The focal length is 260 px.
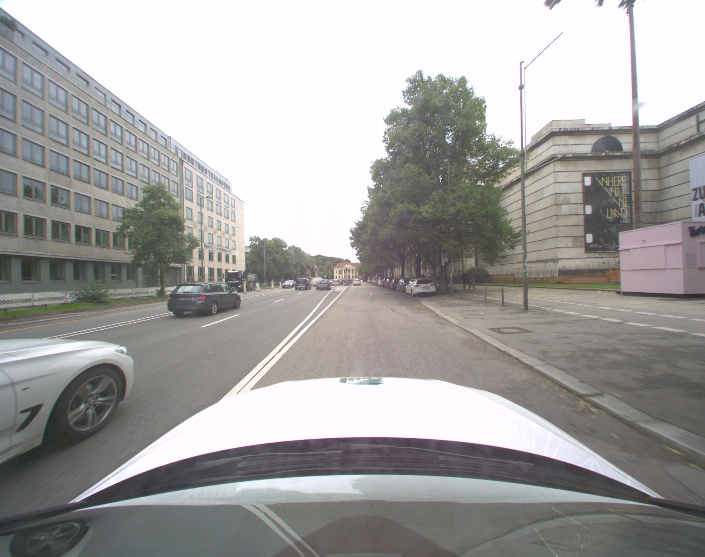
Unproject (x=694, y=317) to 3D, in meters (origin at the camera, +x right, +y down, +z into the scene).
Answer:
(8.92, 1.06, 6.98)

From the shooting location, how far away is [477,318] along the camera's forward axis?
8858mm

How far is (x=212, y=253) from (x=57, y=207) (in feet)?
81.8

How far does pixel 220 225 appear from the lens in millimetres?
51139

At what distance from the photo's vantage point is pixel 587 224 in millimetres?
26471

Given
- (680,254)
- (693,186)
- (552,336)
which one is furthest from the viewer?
(693,186)

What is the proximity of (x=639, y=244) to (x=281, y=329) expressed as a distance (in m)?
16.4

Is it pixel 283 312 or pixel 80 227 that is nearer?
pixel 283 312

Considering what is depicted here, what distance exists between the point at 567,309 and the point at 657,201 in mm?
29541

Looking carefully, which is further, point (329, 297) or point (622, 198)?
point (622, 198)

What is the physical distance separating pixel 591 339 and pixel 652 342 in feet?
2.96

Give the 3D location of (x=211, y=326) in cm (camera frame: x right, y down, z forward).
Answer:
(-488, 162, 880)

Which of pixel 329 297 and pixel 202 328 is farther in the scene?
pixel 329 297

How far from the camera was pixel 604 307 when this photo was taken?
9.45 meters

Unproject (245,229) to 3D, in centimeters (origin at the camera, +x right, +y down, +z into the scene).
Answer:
(-2692, -1117, 6349)

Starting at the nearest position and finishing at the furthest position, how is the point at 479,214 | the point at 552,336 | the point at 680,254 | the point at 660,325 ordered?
the point at 552,336 < the point at 660,325 < the point at 680,254 < the point at 479,214

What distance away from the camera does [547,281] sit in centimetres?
2521

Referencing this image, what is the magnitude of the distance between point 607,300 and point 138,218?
3611 cm

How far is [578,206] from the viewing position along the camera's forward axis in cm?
2650

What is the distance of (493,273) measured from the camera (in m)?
38.0

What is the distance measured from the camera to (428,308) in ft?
42.1

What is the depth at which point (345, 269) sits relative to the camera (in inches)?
2728

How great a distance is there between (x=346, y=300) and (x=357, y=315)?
732 centimetres
